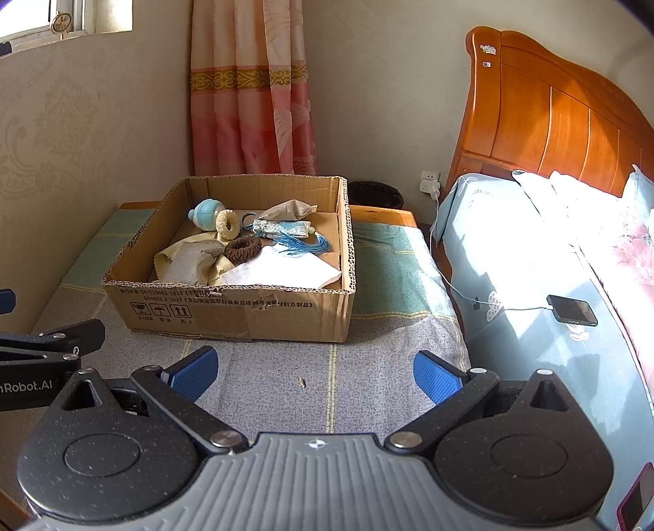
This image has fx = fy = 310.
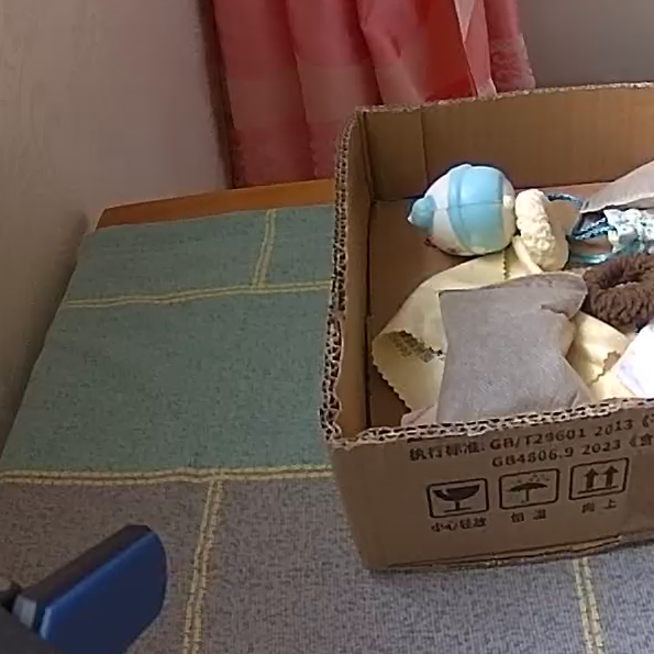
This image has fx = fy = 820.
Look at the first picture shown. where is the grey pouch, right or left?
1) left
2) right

1) left

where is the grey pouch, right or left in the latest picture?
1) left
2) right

2) right

